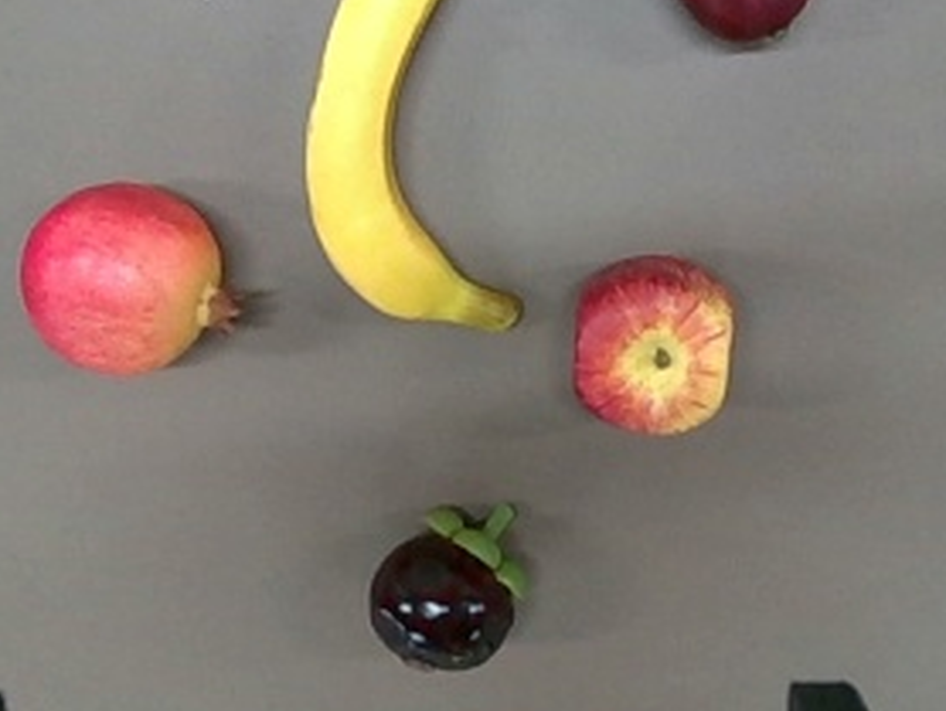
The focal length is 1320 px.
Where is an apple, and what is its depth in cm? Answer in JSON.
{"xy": [658, 348], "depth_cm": 50.0}
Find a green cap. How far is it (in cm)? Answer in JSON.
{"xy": [474, 539], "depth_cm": 55.5}
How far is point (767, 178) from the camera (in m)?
0.548
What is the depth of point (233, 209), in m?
0.566
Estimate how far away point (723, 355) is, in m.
0.503
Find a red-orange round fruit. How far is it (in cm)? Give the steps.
Pixel: (117, 280)
Edge pixels: (31, 324), (217, 231)
Span in the image = sqrt((217 - 31)**2 + (324 - 231)**2) = 208 px
Actual span ~ 8.1 cm
Distance from the camera = focal length * actual span / span in the image = 1320 * 8.1 / 208 = 51.4 cm
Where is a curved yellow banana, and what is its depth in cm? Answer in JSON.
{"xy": [376, 107], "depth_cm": 51.7}
